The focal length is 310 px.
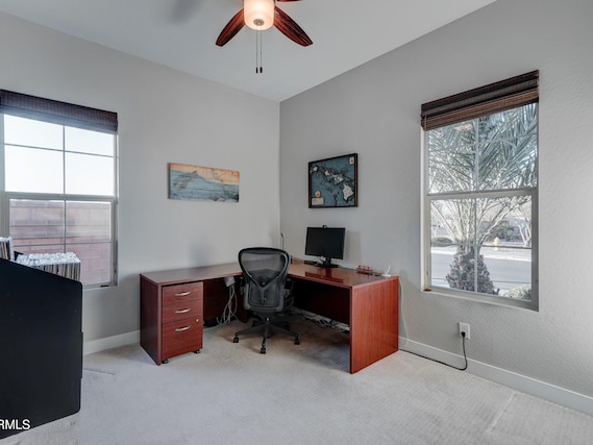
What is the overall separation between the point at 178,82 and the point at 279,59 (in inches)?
44.2

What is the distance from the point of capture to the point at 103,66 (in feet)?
9.13

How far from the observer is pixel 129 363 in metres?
2.56

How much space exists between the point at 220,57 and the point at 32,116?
1.69 m

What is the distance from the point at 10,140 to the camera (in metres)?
2.38

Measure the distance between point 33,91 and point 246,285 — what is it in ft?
7.96

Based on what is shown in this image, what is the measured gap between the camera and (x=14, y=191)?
2.40 metres

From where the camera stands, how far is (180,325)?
8.69 ft

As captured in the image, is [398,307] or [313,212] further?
[313,212]

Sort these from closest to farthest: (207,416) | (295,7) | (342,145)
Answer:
(207,416) < (295,7) < (342,145)

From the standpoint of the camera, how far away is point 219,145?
3608 millimetres

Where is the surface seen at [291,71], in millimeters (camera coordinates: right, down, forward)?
(-59, -1635, 3306)

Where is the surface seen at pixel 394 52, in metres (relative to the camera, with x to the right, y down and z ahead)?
(0.93, -1.62, 2.95)

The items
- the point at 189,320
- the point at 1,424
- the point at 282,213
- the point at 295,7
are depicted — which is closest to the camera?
the point at 1,424

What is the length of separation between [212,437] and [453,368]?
196 cm

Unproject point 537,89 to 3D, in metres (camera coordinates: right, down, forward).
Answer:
(1.65, -0.92, 2.14)

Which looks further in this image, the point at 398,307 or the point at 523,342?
the point at 398,307

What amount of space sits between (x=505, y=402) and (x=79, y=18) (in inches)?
167

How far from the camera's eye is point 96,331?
9.01ft

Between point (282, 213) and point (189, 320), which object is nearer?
point (189, 320)

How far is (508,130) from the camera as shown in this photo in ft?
7.72

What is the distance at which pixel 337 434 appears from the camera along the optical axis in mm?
1774

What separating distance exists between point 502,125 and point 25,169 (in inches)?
150
